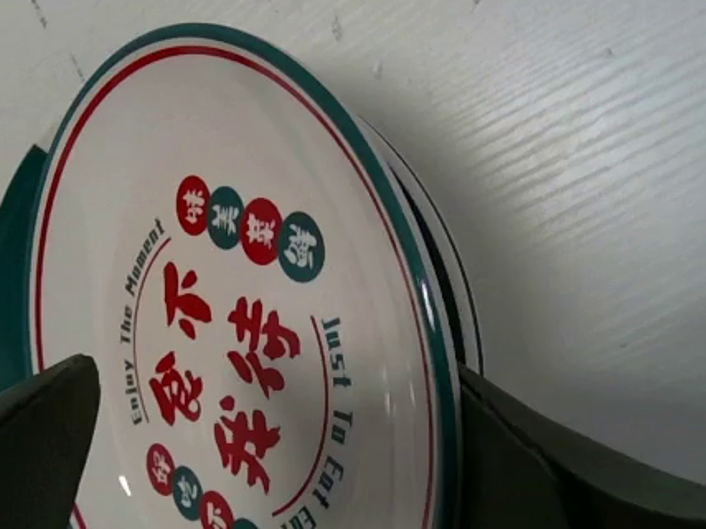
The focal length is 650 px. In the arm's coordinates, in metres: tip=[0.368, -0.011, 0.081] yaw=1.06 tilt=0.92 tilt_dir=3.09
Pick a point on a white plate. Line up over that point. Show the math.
White plate: pixel (211, 234)
Spot straight below the gripper: (308, 358)
Offset right in the picture ≈ -0.036 m
Offset up in the picture ≈ 0.031 m
Picture right, in the arm's axes = (cos(yaw), sin(yaw)) = (cos(1.06), sin(1.06)) = (0.489, 0.872)
Picture up, in the arm's axes = (-sin(yaw), cos(yaw)) = (-0.872, 0.489)
Move = offset right × picture right + offset up × picture up = -0.036 × (0.489, 0.872) + 0.031 × (-0.872, 0.489) = (-0.045, -0.016) m
Goal = tip + move = (0.368, -0.011) + (-0.045, -0.016) = (0.323, -0.027) m
Length of the move = √((-0.045)² + (-0.016)²) = 0.048 m
Lined up to begin with (within 0.02 m)? 0.048 ≥ 0.02, so no
